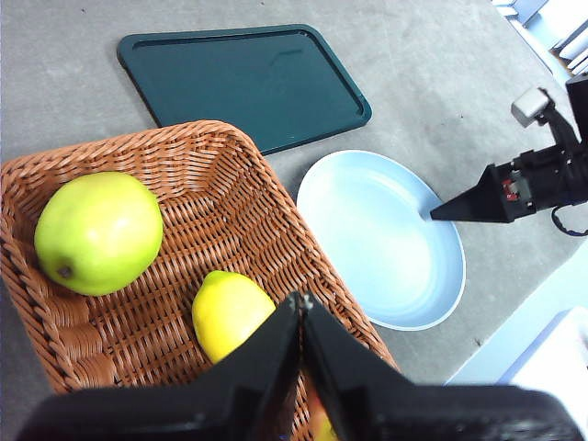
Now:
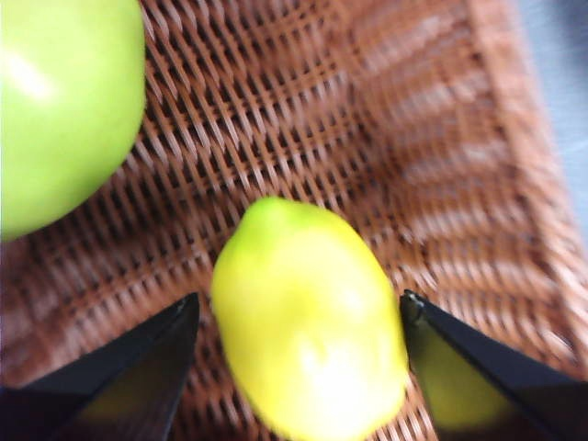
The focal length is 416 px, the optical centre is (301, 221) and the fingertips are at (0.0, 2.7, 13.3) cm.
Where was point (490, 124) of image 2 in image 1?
[294, 238]
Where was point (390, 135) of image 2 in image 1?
[260, 256]
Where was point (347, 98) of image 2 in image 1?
[238, 244]
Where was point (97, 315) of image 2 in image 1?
[126, 353]
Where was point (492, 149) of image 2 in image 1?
[297, 247]
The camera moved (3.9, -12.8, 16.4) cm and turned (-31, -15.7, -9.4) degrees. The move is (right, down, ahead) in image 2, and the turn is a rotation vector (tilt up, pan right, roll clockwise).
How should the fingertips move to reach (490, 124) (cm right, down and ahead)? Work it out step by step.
In image 1: (294, 238)
Lens distortion: small
With the camera's turn undone = (294, 238) rotated by (31, 15.7, 9.4) degrees = (438, -2)
Shift in y = -2 − 124 = -126 px
Pixels from centre = -2 − 221 = -223 px
Depth = (focal length × move down − pixels from centre × move ahead) ÷ shift = (416 × (-12.8) − (-223) × 16.4) ÷ (-126) = (-5324.8 − (-3657.2)) ÷ (-126) = -1667.6 ÷ (-126) = 13.2 cm
Right of the camera = (x − centre x) × depth ÷ focal length = (490 − 301) × 13.2 ÷ 416 = 6.0 cm
Down from the camera = (y − centre y) × depth ÷ focal length = (124 − 221) × 13.2 ÷ 416 = -3.1 cm
Offset = (right, down, depth) − fingertips = (6.0, -3.1, 13.2) − (0.0, 2.7, 13.3) = (6.0, -5.8, -0.1) cm
Between the fingers? no
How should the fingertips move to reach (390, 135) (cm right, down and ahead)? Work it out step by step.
In image 1: (260, 256)
Lens distortion: small
With the camera's turn undone = (260, 256) rotated by (31, 15.7, 9.4) degrees = (394, 17)
Shift in y = 17 − 135 = -118 px
Pixels from centre = 17 − 221 = -204 px
Depth = (focal length × move down − pixels from centre × move ahead) ÷ shift = (416 × (-12.8) − (-204) × 16.4) ÷ (-118) = (-5324.8 − (-3345.6)) ÷ (-118) = -1979.2 ÷ (-118) = 16.8 cm
Right of the camera = (x − centre x) × depth ÷ focal length = (390 − 301) × 16.8 ÷ 416 = 3.6 cm
Down from the camera = (y − centre y) × depth ÷ focal length = (135 − 221) × 16.8 ÷ 416 = -3.5 cm
Offset = (right, down, depth) − fingertips = (3.6, -3.5, 16.8) − (0.0, 2.7, 13.3) = (3.6, -6.2, 3.5) cm
Between the fingers? no
